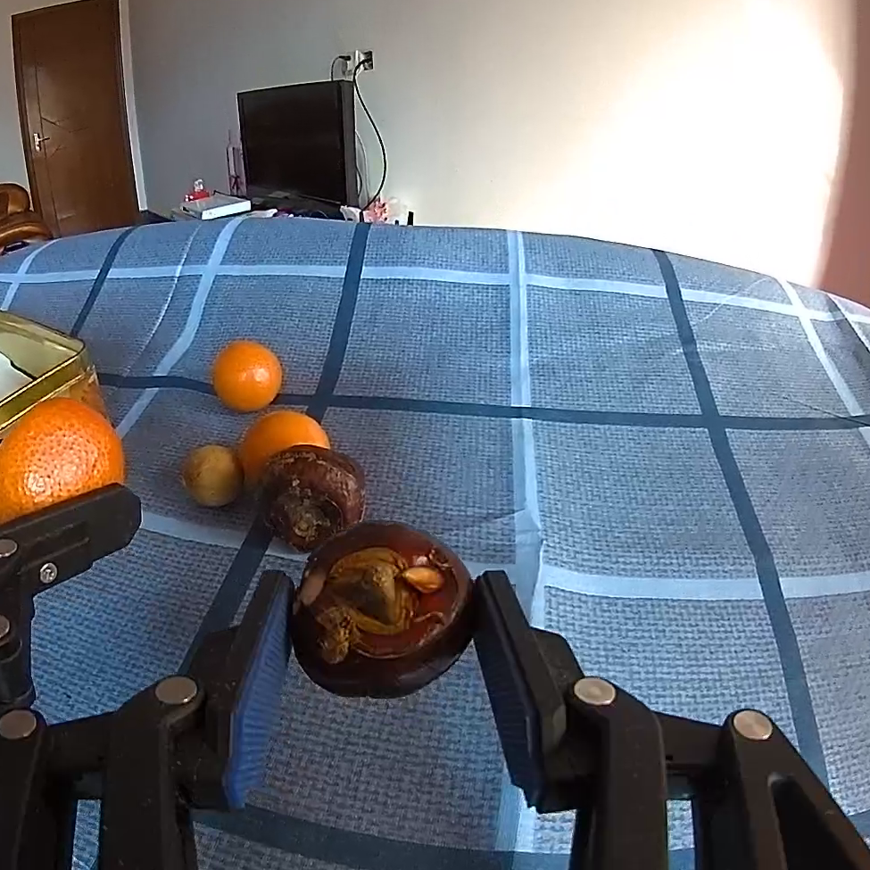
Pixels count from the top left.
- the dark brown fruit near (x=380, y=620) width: 3.7cm
